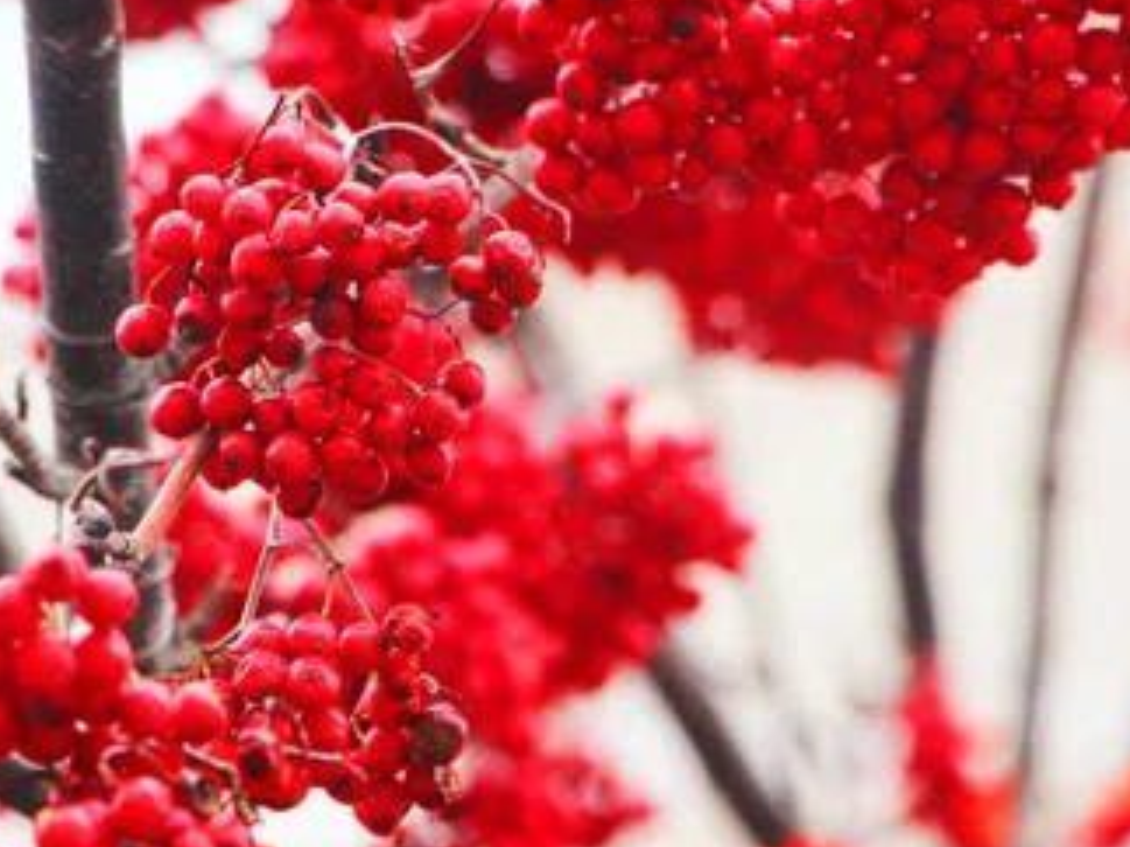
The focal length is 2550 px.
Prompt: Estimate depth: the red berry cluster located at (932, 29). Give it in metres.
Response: 0.447

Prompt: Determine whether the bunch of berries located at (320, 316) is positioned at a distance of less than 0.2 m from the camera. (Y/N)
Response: N

